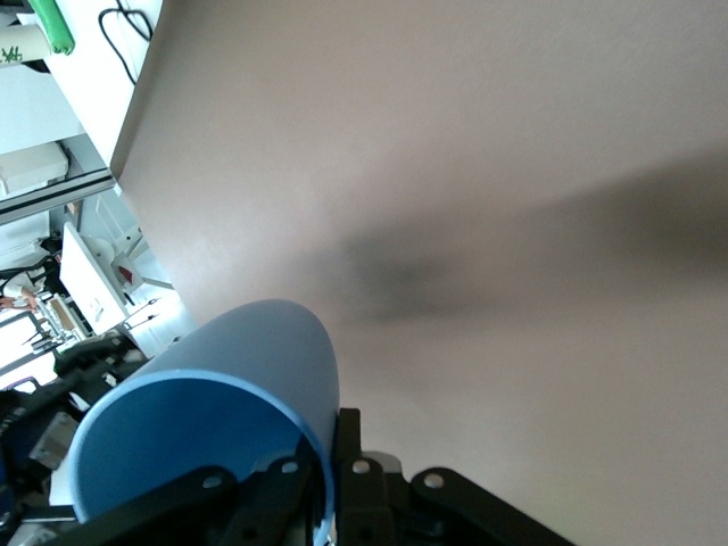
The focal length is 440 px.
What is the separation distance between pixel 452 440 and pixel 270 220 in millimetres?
391

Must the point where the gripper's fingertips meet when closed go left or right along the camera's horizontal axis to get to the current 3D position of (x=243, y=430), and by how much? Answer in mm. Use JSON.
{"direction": "left", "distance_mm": 45}

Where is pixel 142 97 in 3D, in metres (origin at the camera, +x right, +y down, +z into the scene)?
(-0.385, -0.305, 0.749)

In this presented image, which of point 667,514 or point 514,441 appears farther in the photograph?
point 514,441

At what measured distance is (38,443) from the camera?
30.4 cm

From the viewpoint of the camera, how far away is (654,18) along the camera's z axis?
0.240m

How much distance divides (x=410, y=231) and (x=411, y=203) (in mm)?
32

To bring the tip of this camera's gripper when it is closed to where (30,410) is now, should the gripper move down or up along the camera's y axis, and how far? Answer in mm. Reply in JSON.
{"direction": "down", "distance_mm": 38}

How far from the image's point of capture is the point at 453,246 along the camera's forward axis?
16.34 inches

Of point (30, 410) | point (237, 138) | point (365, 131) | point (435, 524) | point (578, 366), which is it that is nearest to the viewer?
point (435, 524)

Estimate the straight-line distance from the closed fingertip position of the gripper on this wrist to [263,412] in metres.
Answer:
0.061

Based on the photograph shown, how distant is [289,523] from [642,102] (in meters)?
0.292

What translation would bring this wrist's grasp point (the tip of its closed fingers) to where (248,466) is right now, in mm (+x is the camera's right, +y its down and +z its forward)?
(-39, 22, 22)

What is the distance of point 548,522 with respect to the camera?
504mm

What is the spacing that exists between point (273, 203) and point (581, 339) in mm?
419

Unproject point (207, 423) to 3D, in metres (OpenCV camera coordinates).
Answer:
(-0.069, 0.064, 0.190)

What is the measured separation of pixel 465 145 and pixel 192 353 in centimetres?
29.4

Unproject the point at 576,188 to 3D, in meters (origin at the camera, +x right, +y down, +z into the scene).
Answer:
(0.148, -0.061, 0.311)

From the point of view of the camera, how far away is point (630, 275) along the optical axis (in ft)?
1.021

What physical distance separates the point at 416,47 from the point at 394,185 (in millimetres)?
128

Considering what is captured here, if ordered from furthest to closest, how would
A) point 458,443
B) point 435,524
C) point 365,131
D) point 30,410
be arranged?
point 458,443
point 365,131
point 30,410
point 435,524

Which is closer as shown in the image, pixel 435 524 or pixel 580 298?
pixel 435 524

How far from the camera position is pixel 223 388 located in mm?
206

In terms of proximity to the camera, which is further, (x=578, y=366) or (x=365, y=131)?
(x=365, y=131)

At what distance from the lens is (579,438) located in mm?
413

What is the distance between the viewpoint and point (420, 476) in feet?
0.370

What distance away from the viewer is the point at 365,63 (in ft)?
1.274
